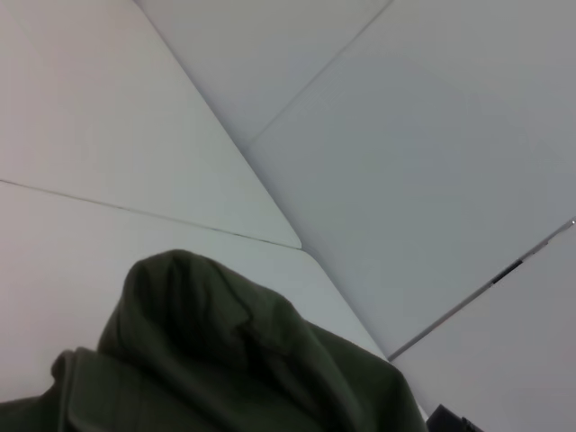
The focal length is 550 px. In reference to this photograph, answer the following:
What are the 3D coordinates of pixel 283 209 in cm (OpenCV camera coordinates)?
(0.3, -1.5, 81.3)

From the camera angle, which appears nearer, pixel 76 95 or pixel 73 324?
pixel 73 324

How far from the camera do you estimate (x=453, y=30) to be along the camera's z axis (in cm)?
72.7

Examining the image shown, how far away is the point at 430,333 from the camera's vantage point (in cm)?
69.0

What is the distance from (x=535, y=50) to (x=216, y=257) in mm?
467

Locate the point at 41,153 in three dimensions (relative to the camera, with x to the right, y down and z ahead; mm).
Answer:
(-185, -51, 428)

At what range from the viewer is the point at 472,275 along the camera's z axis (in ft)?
2.22

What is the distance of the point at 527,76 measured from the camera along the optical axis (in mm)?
674

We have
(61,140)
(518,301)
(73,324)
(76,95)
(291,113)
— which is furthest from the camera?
(291,113)

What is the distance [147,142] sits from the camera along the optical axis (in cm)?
60.1

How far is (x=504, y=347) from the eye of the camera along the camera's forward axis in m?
0.65

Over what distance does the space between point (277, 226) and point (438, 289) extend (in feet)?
0.73

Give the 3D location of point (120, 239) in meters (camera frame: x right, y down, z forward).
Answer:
(-0.125, 0.016, 0.424)

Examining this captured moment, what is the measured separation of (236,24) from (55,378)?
29.17 inches

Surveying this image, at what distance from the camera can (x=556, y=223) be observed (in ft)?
2.10

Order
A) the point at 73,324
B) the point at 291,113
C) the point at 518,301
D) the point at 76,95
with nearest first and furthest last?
the point at 73,324 → the point at 76,95 → the point at 518,301 → the point at 291,113

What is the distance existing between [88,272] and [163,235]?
0.385 ft

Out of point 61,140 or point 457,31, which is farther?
point 457,31

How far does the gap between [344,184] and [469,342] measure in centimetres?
26.3

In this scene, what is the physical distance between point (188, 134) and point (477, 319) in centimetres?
43.3

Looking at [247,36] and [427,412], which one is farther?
[247,36]

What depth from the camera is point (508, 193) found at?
0.67 m

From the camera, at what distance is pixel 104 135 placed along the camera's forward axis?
53.5 cm
